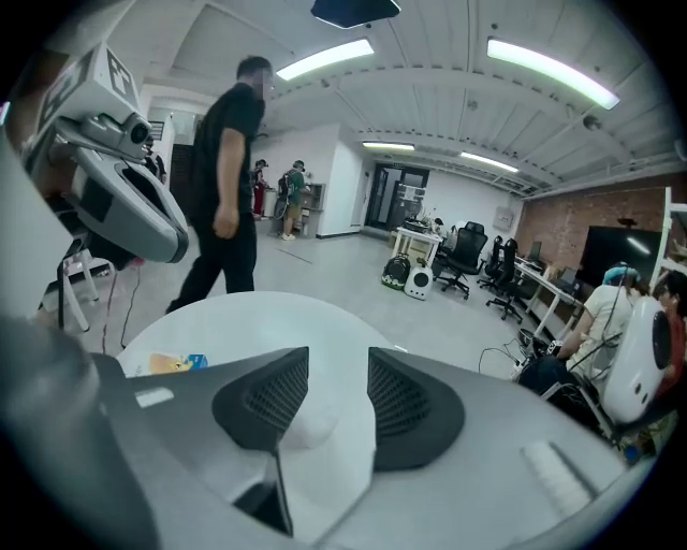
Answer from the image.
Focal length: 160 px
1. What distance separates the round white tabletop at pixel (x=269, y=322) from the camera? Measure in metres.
0.33 m
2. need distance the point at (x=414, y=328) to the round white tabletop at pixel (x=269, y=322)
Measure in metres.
1.39 m
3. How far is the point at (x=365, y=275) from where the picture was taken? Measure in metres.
2.27 m
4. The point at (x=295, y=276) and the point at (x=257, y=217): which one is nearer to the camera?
the point at (x=295, y=276)
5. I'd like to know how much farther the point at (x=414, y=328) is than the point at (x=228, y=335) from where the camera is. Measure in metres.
1.10 m
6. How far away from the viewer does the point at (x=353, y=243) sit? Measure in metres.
3.96 m
